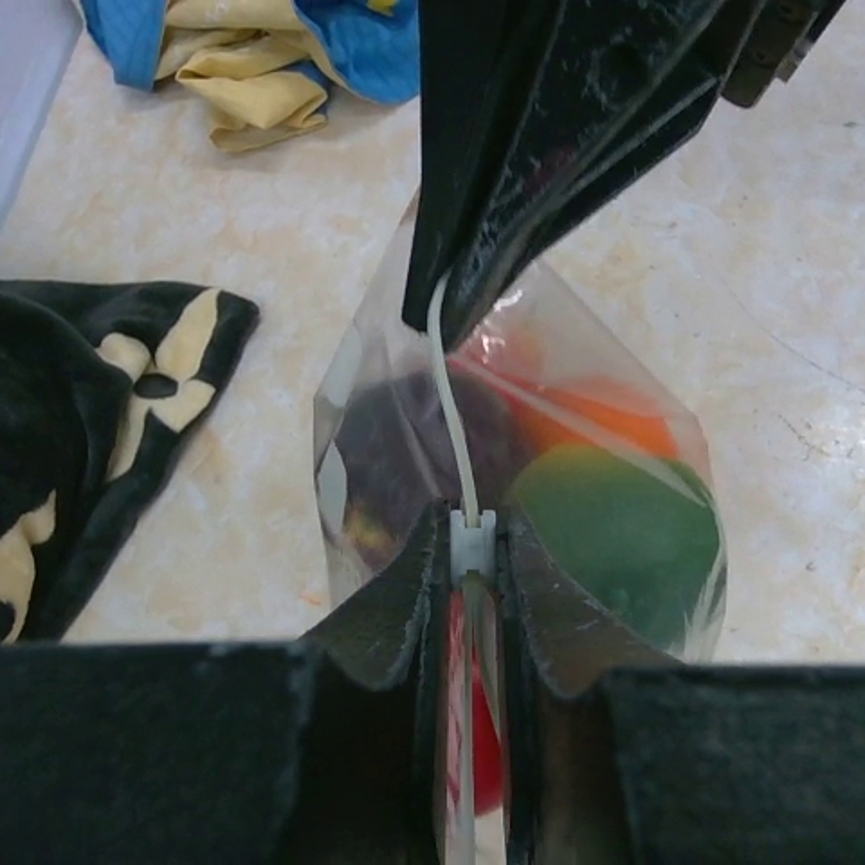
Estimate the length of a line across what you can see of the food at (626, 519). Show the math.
True span ≈ 7.1 cm
Endpoints: (549, 451), (719, 601)
Span in pixels = sqrt((719 - 549)^2 + (601 - 451)^2) = 227 px
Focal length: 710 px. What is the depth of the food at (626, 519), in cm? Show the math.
Depth = focal length * true span / span in pixels = 710 * 7.1 / 227 = 22.2 cm
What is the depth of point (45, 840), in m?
0.029
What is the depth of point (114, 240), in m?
0.529
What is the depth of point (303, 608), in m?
0.413
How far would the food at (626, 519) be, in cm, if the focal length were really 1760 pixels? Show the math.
Depth = focal length * true span / span in pixels = 1760 * 7.1 / 227 = 55.0 cm
